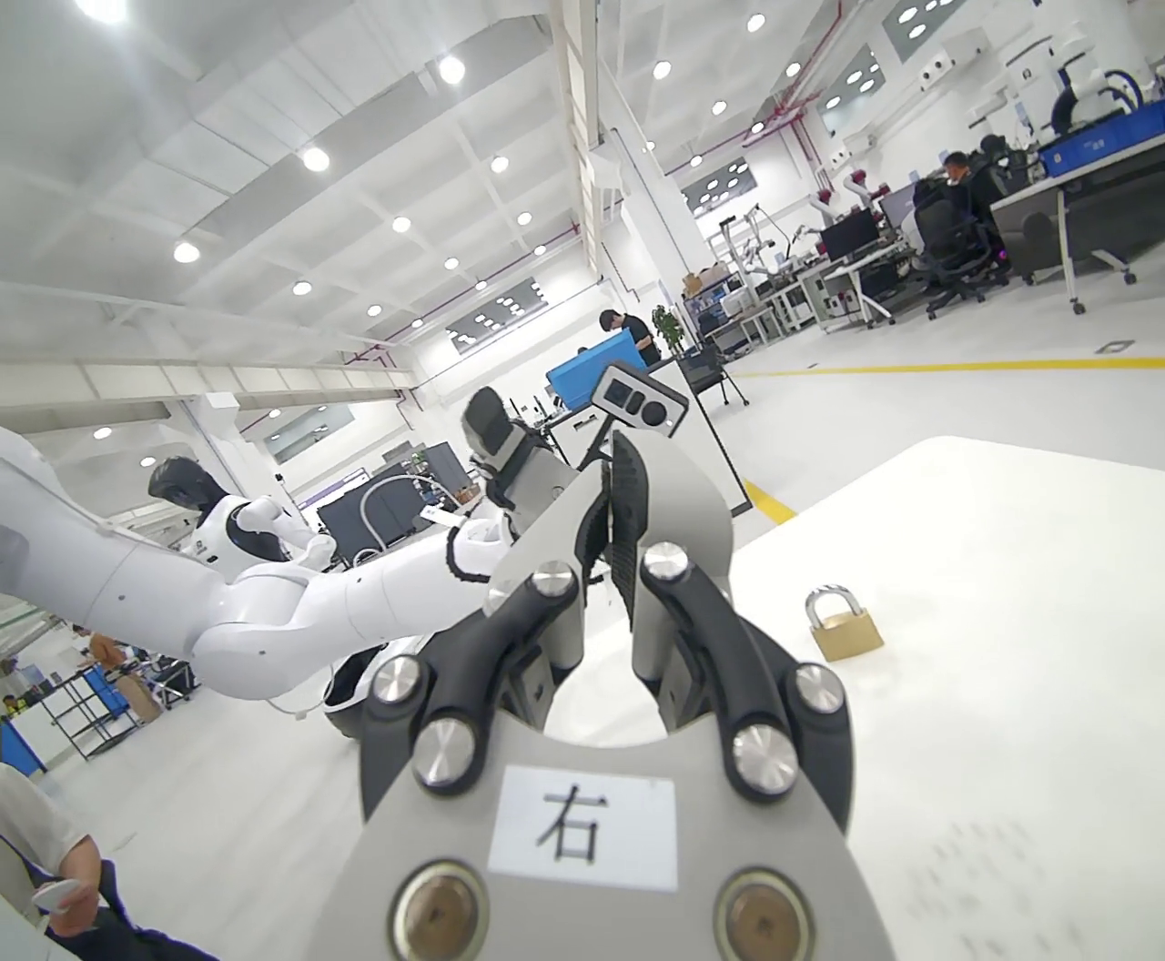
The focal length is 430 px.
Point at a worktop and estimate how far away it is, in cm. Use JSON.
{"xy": [1003, 593], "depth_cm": 29.1}
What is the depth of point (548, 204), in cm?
573.1
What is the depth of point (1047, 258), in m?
2.563
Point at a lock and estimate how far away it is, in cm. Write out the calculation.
Position in the image: (845, 622)
Edge pixels: (812, 635), (865, 609)
Size in pixels = sqrt((865 - 812)**2 + (635 - 609)**2) = 59 px
Real size ~ 4.3 cm
Depth = focal length * real size / size in pixels = 430 * 4.3 / 59 = 31.3 cm
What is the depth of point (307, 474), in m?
5.998
